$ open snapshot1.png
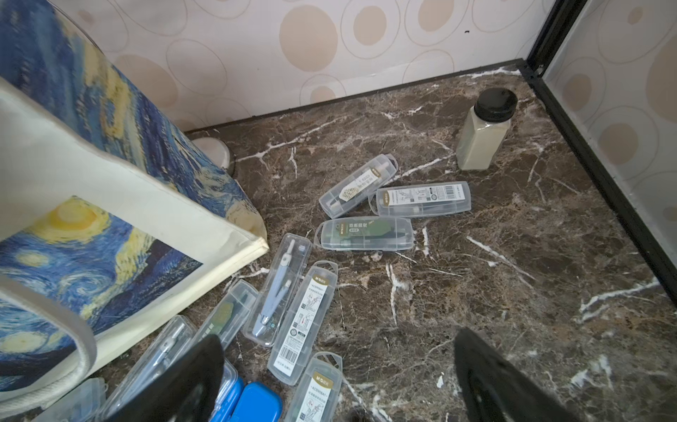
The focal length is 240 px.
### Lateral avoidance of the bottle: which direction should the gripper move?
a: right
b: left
b

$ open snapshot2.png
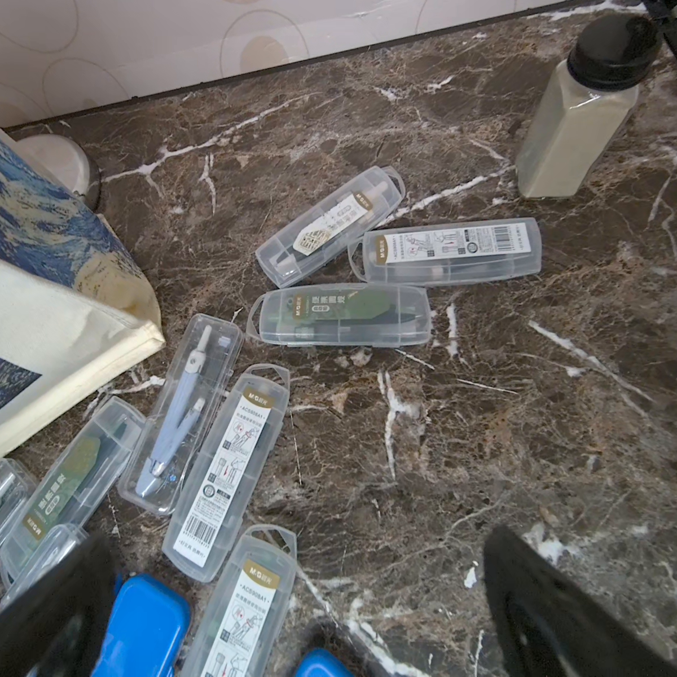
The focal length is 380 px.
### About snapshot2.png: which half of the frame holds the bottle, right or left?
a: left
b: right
b

